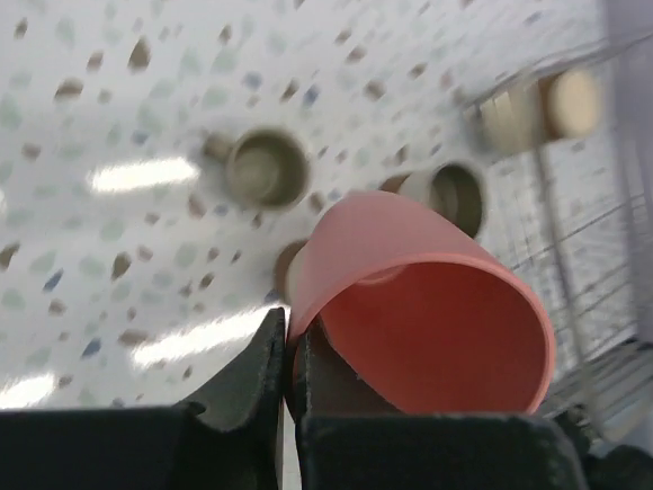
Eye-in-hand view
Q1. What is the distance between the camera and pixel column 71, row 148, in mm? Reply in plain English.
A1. Measured from the camera, pixel column 71, row 148 is 317 mm away.

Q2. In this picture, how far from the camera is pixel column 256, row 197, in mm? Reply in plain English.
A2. In camera coordinates, pixel column 256, row 197 has a depth of 377 mm.

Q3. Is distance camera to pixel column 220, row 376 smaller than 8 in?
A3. yes

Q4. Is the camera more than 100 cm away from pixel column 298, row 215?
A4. no

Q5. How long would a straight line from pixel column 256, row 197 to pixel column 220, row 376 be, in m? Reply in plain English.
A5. Pixel column 220, row 376 lies at a distance from pixel column 256, row 197 of about 0.298 m.

